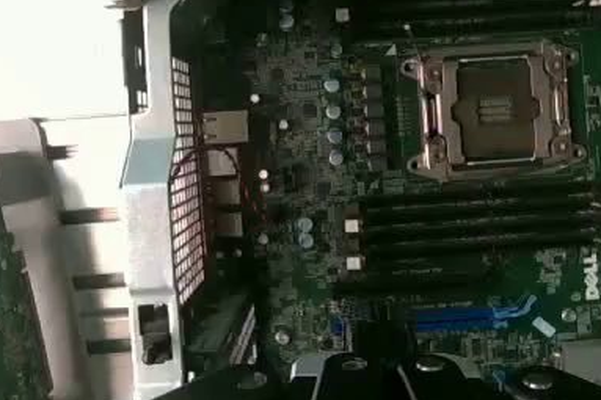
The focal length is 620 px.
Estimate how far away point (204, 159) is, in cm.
32.6
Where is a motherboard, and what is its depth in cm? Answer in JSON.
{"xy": [487, 157], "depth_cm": 35.3}
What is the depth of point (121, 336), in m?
0.371
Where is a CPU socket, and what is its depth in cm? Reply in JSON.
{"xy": [493, 99], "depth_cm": 35.4}
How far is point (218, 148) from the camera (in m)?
0.328
